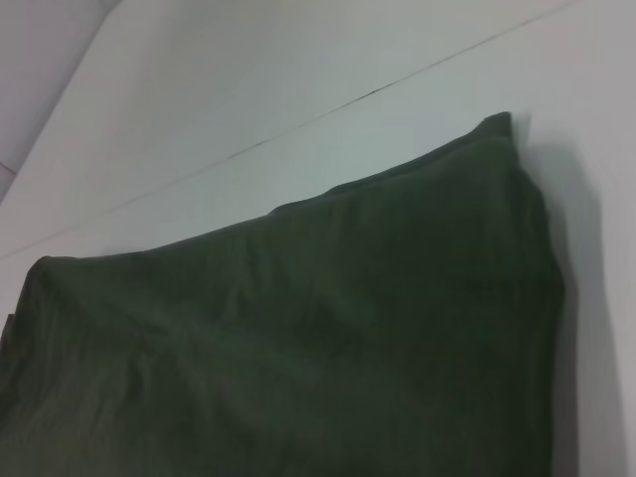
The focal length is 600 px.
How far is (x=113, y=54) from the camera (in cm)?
101.0

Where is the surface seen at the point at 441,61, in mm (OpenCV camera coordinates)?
(80, -123, 412)

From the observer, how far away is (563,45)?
13.39 inches

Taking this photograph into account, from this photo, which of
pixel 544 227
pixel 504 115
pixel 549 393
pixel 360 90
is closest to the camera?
pixel 549 393

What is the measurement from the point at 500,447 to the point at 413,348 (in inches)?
2.53

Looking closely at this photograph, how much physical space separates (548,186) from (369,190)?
0.11 metres

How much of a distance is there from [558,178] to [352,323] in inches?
4.92

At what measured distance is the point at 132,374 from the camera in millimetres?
421

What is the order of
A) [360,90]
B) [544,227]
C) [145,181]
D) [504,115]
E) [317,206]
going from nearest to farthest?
[544,227] < [504,115] < [317,206] < [360,90] < [145,181]

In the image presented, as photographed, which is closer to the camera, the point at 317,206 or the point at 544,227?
the point at 544,227

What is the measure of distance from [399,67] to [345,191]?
11.1cm

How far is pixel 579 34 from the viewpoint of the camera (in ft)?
1.10

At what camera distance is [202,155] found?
0.56m

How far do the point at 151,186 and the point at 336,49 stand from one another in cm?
22.9

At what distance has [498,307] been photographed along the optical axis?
0.27 metres

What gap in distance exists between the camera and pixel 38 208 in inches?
31.60

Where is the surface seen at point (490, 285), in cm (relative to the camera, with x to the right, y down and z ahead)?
(7.6, 2.0, 27.4)

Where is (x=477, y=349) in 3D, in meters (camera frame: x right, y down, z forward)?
(0.067, 0.047, 0.262)

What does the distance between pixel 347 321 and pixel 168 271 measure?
0.20 m

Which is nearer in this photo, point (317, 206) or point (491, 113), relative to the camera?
point (491, 113)

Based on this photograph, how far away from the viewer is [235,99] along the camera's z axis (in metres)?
0.59

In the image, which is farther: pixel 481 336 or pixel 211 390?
pixel 211 390

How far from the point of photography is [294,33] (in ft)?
1.93
